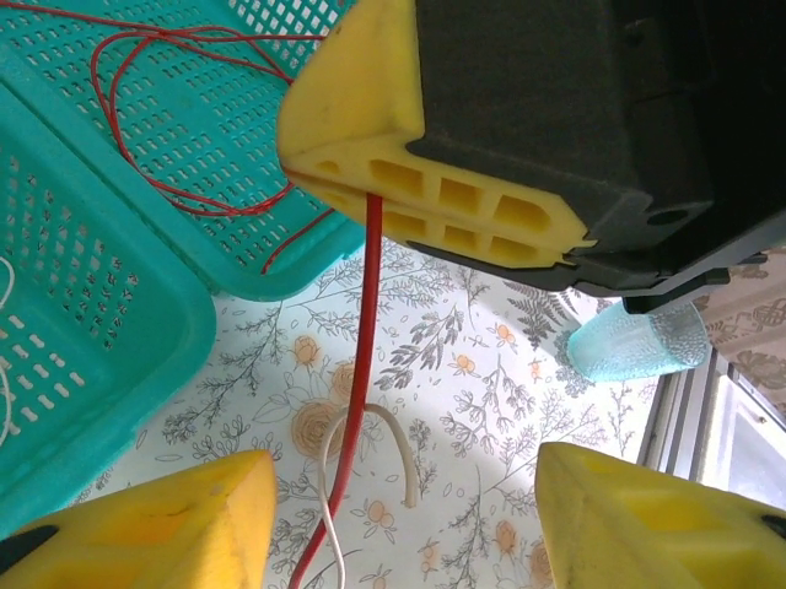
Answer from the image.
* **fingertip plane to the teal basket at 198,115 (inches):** 13
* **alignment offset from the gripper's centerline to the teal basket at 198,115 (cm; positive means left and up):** (16, 4)
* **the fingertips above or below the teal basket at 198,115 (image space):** below
